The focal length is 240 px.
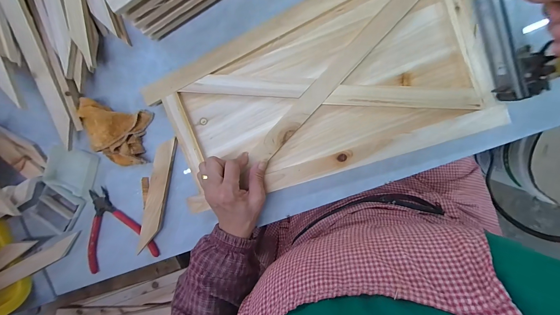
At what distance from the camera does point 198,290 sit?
1.013 ft

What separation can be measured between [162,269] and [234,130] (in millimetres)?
552

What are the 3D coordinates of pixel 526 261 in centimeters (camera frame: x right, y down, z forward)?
(17.6, 7.4, 17.3)

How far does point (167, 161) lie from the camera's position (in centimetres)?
38.3

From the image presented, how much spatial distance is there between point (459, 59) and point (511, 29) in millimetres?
65

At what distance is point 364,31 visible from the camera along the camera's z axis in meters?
0.322

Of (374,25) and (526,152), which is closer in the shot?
(374,25)

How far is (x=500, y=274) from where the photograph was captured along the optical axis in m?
0.168

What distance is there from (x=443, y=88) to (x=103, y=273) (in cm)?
61.8

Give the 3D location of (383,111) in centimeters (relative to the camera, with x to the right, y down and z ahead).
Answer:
(14.1, -6.3, 33.1)

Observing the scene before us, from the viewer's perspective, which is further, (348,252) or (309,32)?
(309,32)

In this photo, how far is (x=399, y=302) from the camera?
176mm

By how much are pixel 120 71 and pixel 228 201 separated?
0.293 metres

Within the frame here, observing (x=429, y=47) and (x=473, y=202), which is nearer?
(x=429, y=47)

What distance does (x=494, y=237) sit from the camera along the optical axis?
0.643ft

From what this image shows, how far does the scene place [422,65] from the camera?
324 millimetres

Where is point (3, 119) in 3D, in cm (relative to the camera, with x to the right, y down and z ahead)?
(-51.6, -7.1, 45.4)

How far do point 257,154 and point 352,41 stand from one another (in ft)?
0.662

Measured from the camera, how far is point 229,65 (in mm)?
352

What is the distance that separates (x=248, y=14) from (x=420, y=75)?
260 millimetres

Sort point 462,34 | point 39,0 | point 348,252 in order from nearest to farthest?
point 348,252, point 462,34, point 39,0

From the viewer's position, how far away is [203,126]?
1.223 ft

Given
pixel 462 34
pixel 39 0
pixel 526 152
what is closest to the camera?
pixel 462 34
